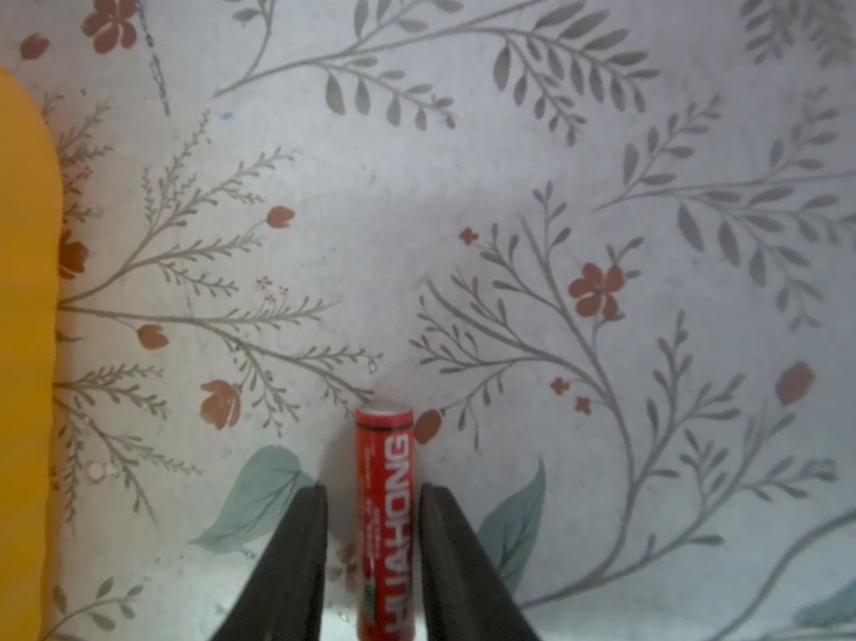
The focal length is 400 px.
How far to the left or right of where the gripper is pointing is the red battery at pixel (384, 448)? 0.2 centimetres right.
In the wrist camera's image, what's the vertical gap between the red battery and the gripper's pointing direction? 1.9 centimetres up.
Camera-to-red battery range? 8.7 centimetres.
